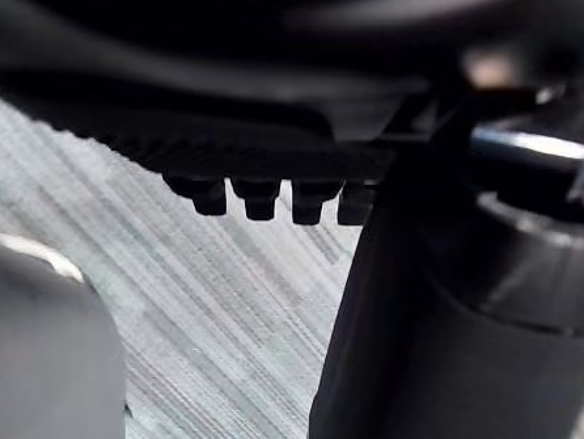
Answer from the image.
[request] Does the surface at [197, 227] or the surface at [394, 438] sit farther from the camera?
[reply] surface at [197, 227]
[request] quick q: the surface at [235, 351] under 40 inches from the cam? (yes/no)
[reply] yes
[request] the surface at [383, 256] vs the surface at [76, 201], which is further away
[reply] surface at [76, 201]
[request] the depth at the surface at [221, 286]? Measure in inches. Leave out the unit.
[reply] 23.6
